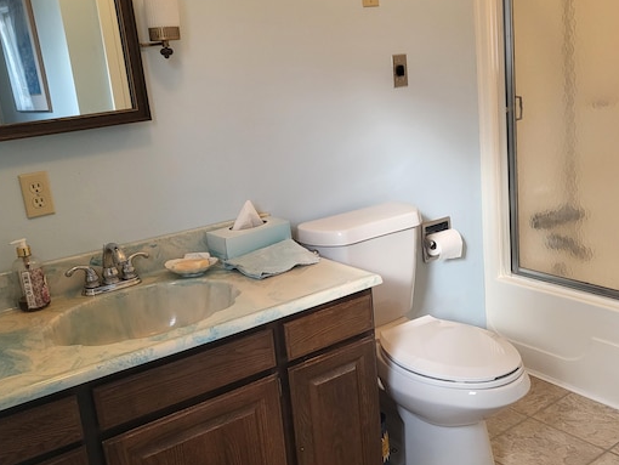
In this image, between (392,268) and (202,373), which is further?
(392,268)

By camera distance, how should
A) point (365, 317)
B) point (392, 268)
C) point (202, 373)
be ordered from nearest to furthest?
point (202, 373) < point (365, 317) < point (392, 268)

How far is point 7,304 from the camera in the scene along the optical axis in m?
1.64

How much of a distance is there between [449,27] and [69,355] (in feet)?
5.79

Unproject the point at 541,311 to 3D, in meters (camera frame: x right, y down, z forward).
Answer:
(0.92, 0.31, 2.48)

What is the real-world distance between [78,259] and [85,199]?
161mm

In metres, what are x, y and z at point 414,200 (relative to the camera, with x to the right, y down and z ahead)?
(0.40, -0.12, 2.38)

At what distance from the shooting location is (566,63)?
2371 millimetres

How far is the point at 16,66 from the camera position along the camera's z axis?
159 cm

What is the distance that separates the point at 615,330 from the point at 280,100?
1.43m

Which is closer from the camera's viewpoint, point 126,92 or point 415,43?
point 126,92

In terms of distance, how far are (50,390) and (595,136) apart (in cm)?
204

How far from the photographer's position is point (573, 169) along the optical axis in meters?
2.43

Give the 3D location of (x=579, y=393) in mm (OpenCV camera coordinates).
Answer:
(1041, 622, 2410)

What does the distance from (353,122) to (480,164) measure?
0.65 meters

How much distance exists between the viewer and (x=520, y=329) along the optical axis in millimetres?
2593

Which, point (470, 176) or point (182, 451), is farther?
point (470, 176)

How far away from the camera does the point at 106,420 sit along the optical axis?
131 cm

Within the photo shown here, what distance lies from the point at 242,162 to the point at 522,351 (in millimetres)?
1460

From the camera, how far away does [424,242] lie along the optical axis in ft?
7.89

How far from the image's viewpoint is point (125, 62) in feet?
5.63

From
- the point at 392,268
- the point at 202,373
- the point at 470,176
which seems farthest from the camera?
the point at 470,176

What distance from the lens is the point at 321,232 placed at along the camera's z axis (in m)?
1.95
